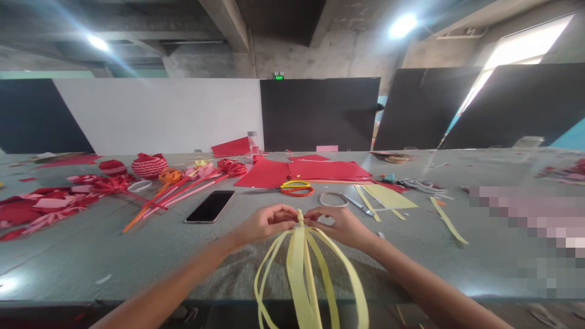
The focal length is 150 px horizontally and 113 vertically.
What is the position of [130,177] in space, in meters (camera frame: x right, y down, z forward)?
(-0.676, 0.065, 0.630)

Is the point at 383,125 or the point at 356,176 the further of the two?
the point at 383,125

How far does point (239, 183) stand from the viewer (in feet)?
1.848

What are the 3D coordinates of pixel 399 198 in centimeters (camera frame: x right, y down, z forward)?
(34.7, 13.3, 45.1)

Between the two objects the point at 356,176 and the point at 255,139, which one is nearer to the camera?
the point at 356,176

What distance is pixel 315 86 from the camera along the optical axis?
955 mm

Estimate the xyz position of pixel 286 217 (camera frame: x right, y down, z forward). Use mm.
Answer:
(-2, 131, 278)

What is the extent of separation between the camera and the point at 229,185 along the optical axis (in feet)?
1.805

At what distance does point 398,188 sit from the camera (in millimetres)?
512

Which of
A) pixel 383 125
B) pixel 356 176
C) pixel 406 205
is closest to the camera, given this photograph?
pixel 406 205

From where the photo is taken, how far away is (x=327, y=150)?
1.031m

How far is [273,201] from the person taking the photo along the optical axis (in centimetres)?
44.9

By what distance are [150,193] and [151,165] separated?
0.173 metres

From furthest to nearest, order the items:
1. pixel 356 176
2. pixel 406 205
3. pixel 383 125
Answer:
pixel 383 125, pixel 356 176, pixel 406 205

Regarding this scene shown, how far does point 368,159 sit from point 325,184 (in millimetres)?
486

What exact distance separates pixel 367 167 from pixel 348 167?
12.0cm

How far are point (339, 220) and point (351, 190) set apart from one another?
0.960 ft

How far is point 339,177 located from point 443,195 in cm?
32.0

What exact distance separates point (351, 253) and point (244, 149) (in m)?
0.899

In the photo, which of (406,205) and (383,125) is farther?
(383,125)

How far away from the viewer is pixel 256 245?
29.5 cm

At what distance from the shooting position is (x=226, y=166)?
646 mm

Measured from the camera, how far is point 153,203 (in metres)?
0.428
